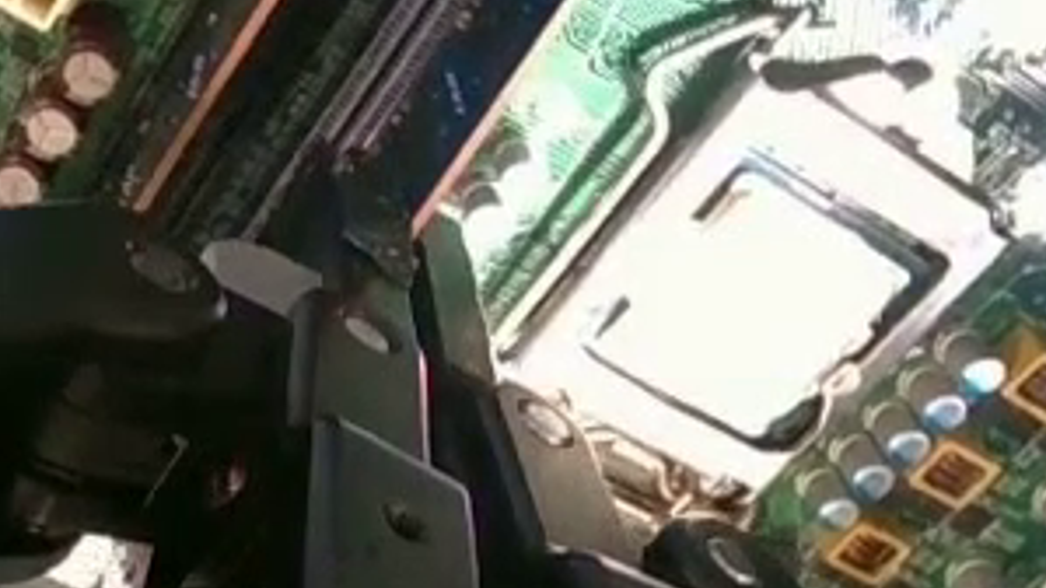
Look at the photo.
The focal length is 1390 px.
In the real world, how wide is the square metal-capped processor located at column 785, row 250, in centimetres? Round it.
5 cm
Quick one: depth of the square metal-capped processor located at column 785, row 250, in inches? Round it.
7 in
